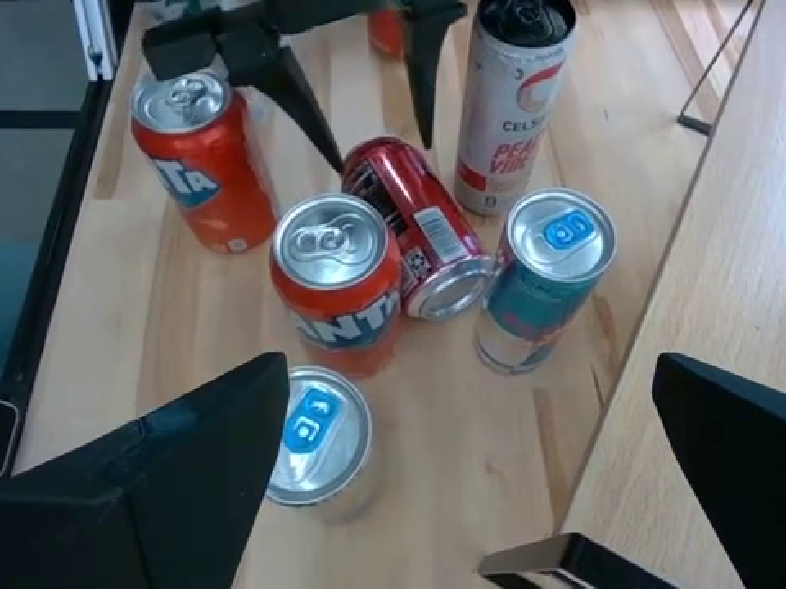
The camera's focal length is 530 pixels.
Q: If a wiper moved rightward across the whole photo, which would it pass later, the red can at column 192, row 131 or the white can at column 523, row 38?
A: The white can
Q: If a robot mixed up left and right and fetched what it thought was the left one of the white can at column 523, row 38 and the red can at column 192, row 131 in this image, which would it bring, the white can at column 523, row 38 or the red can at column 192, row 131?
A: The white can
